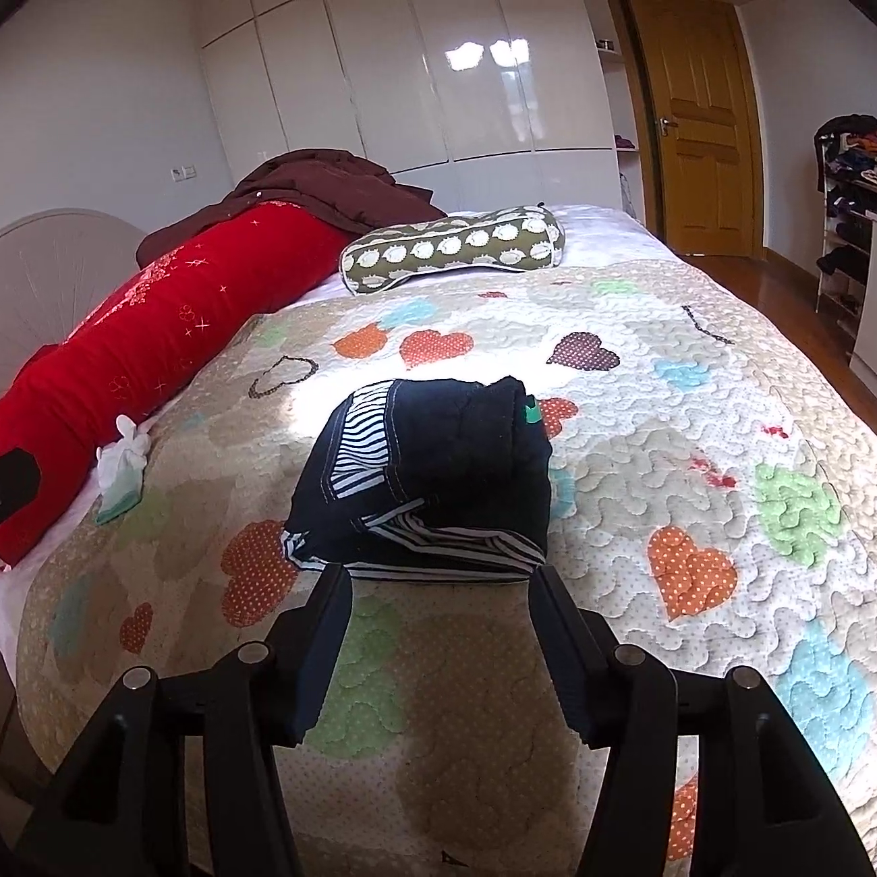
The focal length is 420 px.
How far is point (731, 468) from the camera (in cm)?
24.2
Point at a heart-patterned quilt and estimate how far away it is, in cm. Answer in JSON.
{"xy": [717, 432], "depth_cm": 26.8}
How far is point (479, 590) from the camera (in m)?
0.228
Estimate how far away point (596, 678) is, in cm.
7.1
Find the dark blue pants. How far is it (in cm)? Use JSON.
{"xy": [434, 473], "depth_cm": 23.2}
